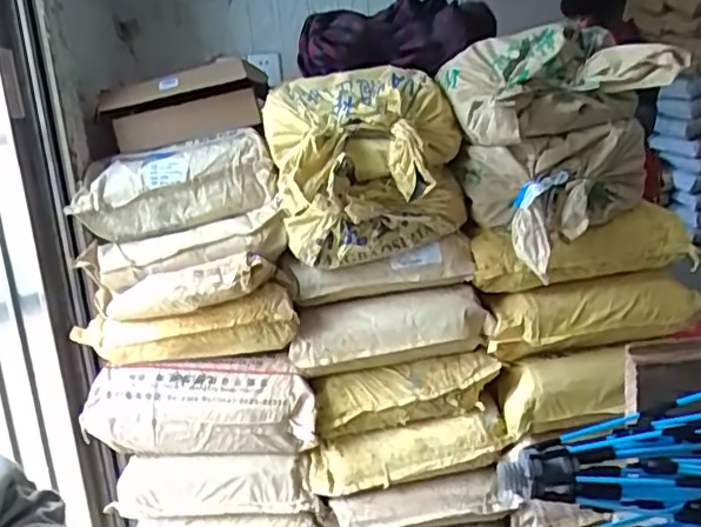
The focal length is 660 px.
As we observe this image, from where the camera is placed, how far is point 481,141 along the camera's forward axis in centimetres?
120.6

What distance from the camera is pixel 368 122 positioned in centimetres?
120.9

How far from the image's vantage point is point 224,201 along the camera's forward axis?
1303 millimetres

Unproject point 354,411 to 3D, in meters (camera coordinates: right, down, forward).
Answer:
(0.008, 0.301, 1.339)

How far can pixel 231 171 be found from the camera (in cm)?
129.5

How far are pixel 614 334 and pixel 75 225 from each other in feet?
3.533

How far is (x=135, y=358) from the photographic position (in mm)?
1306

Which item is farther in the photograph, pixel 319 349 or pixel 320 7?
pixel 320 7

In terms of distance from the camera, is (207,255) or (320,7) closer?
(207,255)

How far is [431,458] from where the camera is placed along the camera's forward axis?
1.337 meters

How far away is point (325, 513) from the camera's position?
1.353 metres

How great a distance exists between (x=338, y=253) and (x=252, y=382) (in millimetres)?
314

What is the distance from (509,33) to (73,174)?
0.887m

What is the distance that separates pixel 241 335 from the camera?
1.271m

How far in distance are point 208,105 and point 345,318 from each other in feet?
1.745

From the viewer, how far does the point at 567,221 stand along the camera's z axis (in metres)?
1.206

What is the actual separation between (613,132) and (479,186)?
0.877ft

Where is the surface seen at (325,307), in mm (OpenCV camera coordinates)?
(-52, 91, 1347)

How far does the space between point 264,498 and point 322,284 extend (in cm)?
46.1

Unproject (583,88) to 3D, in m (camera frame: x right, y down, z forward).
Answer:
(0.433, -0.324, 1.217)

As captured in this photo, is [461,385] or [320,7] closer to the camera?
[461,385]
